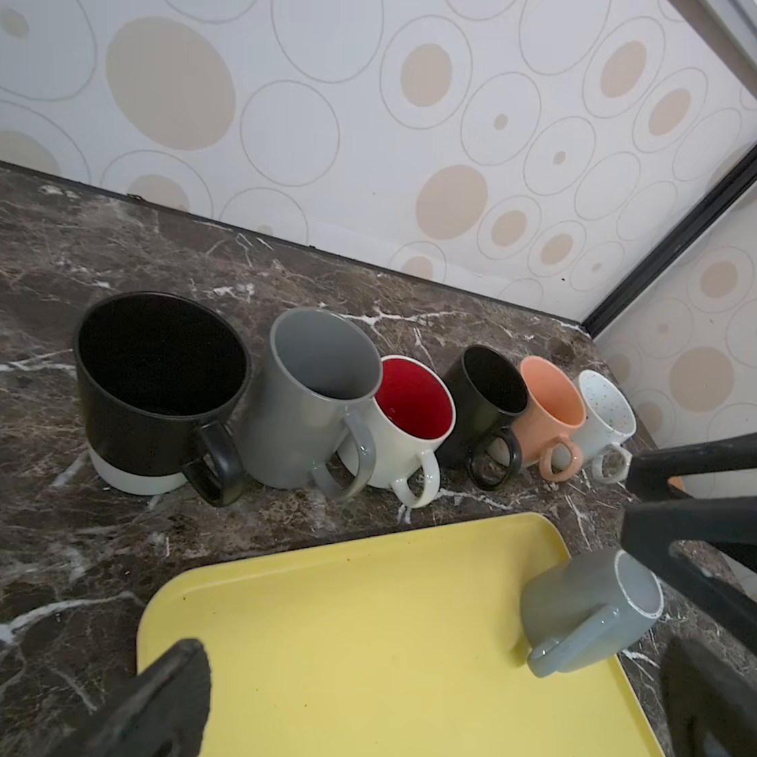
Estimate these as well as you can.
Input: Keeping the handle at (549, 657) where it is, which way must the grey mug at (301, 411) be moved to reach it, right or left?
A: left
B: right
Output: B
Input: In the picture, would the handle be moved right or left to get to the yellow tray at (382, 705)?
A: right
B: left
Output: B
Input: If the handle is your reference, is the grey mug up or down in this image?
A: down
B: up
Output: B
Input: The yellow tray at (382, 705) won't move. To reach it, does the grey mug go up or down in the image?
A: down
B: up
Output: A
